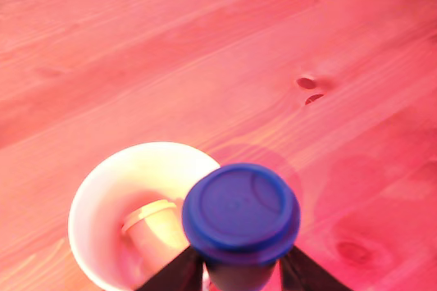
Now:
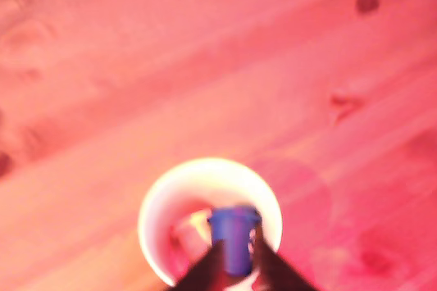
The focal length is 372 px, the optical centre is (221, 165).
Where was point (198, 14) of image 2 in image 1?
[156, 1]
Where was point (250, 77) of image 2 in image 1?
[212, 63]
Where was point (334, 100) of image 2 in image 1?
[302, 83]
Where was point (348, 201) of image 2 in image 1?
[320, 188]
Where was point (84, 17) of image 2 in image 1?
[31, 8]
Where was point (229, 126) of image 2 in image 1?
[190, 115]
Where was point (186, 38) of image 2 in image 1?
[142, 25]
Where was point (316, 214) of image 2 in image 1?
hidden
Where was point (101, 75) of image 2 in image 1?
[48, 66]
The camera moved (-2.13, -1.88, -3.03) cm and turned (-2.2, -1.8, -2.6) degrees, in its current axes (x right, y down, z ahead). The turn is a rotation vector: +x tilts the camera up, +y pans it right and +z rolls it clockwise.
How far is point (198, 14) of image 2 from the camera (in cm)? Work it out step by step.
Match in image 1: (156, 1)
Lens distortion: small
Corrected for the turn = (156, 1) rotated by (2.2, 1.8, 2.6) degrees = (175, -18)
Parallax in y = -18 - 14 = -32 px
Pixels from centre = -18 - 165 = -183 px
Depth = (focal length × move down - pixels from centre × move ahead) / parallax = (372 × (-1.88) - (-183) × (-3.03)) / (-32) = (-699.36 - 554.49) / (-32) = -1253.85 / (-32) = 39.2 cm
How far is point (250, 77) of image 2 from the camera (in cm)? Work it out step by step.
Match in image 1: (212, 63)
Lens distortion: small
Corrected for the turn = (212, 63) rotated by (2.2, 1.8, 2.6) degrees = (229, 47)
Parallax in y = 47 - 77 = -30 px
Pixels from centre = 47 - 165 = -118 px
Depth = (focal length × move down - pixels from centre × move ahead) / parallax = (372 × (-1.88) - (-118) × (-3.03)) / (-30) = (-699.36 - 357.54) / (-30) = -1056.9 / (-30) = 35.2 cm
